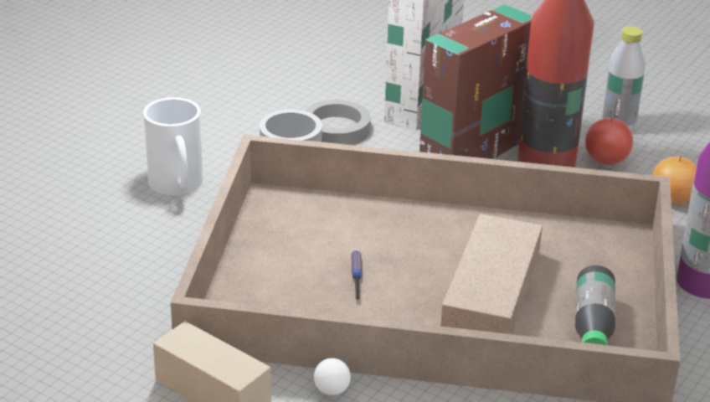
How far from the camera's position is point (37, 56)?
2.377m

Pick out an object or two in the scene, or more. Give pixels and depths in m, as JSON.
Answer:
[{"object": "box", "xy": [475, 85], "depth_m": 2.027}]

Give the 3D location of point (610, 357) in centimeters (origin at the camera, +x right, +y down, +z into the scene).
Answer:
(29.5, 18.0, 164.8)

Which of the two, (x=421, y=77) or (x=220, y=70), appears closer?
(x=421, y=77)

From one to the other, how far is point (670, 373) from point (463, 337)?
0.241m

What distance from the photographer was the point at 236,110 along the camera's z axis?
2.242 metres

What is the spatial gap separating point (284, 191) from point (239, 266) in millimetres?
192

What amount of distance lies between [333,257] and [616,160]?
18.78 inches

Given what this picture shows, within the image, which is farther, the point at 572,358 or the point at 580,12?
the point at 580,12

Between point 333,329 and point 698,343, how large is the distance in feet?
1.524

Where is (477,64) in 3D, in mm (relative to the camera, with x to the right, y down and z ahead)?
(172, -192, 2007)

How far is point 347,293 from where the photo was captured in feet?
6.061

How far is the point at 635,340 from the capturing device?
1.781 m

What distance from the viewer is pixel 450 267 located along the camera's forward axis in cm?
190.1

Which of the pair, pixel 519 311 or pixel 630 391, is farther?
pixel 519 311

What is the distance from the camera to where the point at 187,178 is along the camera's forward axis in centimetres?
202.8

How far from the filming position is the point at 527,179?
1.989 m

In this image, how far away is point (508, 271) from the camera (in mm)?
1817
